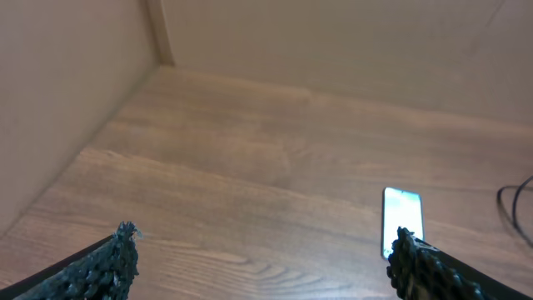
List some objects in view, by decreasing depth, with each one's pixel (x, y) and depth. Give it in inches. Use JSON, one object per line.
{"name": "white smartphone", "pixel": [402, 208], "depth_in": 22.1}
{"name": "black cable", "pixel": [513, 220], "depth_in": 21.8}

